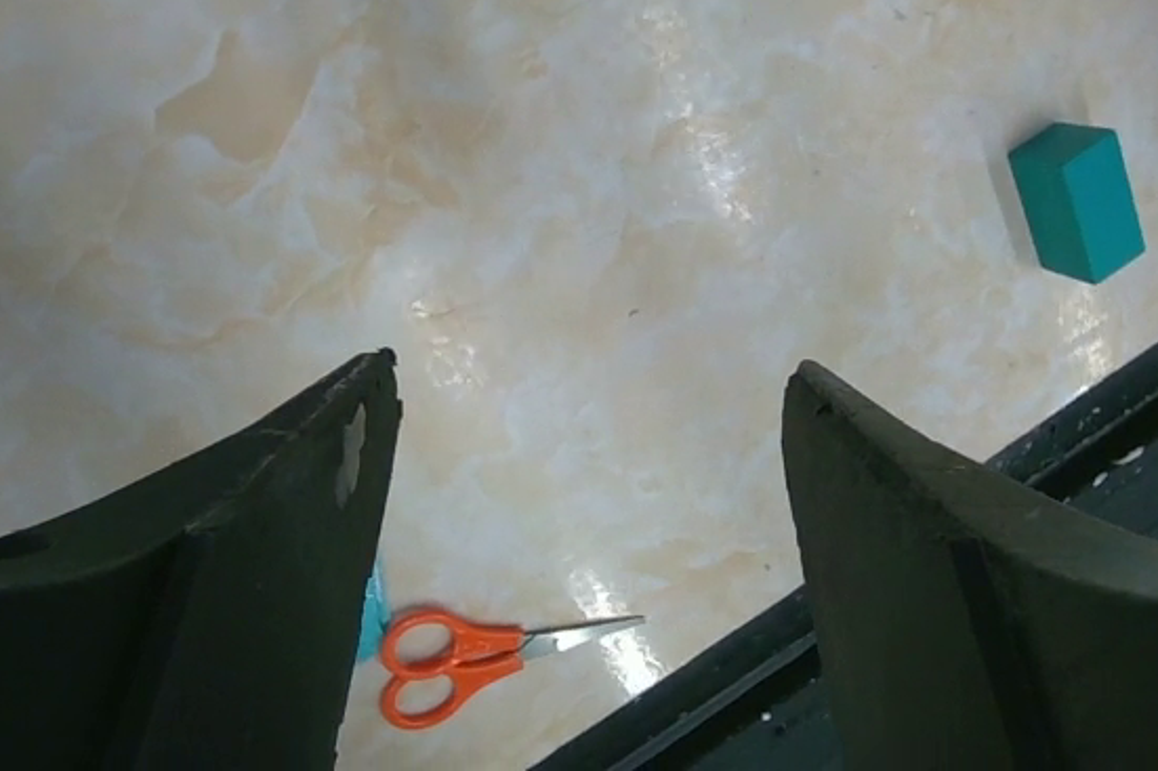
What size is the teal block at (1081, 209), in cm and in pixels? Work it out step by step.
True size ~ 5.7 cm
Opposite edges: (1056, 125), (1102, 280)
Size in the image = sqrt((1102 - 1056)**2 + (280 - 125)**2) = 162 px
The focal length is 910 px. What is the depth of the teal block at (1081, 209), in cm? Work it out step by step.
Distance from the camera = focal length * true size / size in the image = 910 * 5.7 / 162 = 32.0 cm
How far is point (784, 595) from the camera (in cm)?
33.7
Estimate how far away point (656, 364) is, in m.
0.295
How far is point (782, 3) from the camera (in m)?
0.279
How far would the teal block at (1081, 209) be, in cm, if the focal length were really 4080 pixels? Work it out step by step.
Distance from the camera = focal length * true size / size in the image = 4080 * 5.7 / 162 = 143.6 cm
